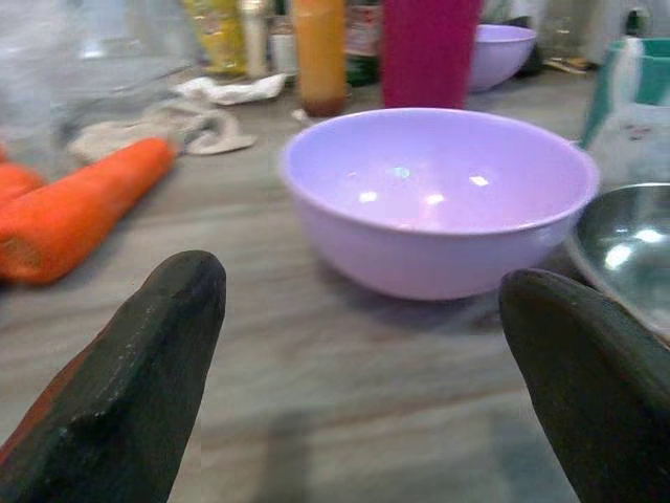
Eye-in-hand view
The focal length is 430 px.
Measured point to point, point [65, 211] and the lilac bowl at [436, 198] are 20 centimetres apart.
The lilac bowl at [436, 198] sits 25 centimetres from the camera.
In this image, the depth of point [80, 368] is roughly 6 centimetres.
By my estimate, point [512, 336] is 10 centimetres from the camera.
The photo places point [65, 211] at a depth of 22 centimetres.
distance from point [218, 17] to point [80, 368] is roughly 57 centimetres
